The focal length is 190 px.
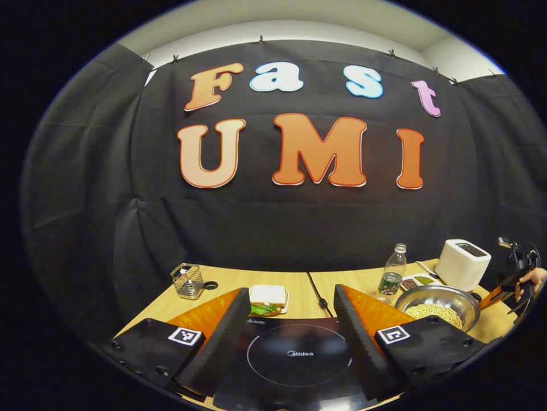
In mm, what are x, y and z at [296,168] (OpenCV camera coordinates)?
(76, -142, 593)

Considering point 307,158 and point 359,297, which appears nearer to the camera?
point 359,297

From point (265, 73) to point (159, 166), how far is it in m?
0.614

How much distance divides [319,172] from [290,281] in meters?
0.440

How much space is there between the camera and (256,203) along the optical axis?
64.9 cm

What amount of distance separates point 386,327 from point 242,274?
648 mm

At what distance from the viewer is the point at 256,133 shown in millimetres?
583

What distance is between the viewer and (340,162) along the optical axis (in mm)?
565

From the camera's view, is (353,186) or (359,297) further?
(353,186)

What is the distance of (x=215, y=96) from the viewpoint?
1.850 feet

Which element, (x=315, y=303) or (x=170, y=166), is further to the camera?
(x=170, y=166)

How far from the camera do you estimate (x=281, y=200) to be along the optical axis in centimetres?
63.5

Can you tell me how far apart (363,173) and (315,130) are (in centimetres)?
23.4

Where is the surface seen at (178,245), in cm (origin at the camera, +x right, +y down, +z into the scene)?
(-45.6, 21.5, 76.8)

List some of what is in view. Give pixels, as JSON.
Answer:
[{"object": "black induction cooktop", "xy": [296, 357]}, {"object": "pot", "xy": [438, 305]}]

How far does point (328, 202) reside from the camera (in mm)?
614

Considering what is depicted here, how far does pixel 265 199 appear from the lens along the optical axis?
64.1cm

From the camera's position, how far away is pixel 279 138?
0.577m
